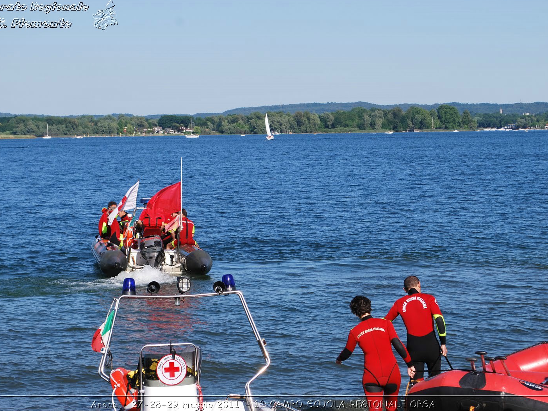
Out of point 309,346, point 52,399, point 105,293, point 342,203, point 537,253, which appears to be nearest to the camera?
point 52,399

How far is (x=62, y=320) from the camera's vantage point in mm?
26543

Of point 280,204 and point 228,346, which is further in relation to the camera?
point 280,204

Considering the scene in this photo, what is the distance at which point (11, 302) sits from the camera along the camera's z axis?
29.4 meters

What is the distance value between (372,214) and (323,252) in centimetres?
1876

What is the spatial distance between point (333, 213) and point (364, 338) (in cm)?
4809

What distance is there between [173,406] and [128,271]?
67.5 ft

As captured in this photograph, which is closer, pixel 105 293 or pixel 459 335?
pixel 459 335

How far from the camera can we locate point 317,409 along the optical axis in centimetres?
1732

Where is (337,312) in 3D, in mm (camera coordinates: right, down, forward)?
(1403, 2377, 27187)

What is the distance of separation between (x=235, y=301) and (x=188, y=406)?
58.0ft

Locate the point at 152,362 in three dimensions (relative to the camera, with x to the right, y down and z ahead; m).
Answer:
(-1.33, 1.73, 13.45)

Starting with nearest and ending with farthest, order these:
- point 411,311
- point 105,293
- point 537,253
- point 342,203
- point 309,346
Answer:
point 411,311 < point 309,346 < point 105,293 < point 537,253 < point 342,203

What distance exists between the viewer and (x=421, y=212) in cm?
6009

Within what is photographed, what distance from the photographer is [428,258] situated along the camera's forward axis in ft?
126

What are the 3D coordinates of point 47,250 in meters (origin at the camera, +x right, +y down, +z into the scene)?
(-8.03, 1.58, 43.28)

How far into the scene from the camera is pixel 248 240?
46276 mm

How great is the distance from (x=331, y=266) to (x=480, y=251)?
5967 millimetres

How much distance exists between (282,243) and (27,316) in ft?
60.6

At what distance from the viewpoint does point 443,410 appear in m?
13.6

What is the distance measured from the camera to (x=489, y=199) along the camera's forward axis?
68416 mm

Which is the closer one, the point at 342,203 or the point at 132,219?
the point at 132,219

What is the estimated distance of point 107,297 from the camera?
30187 mm
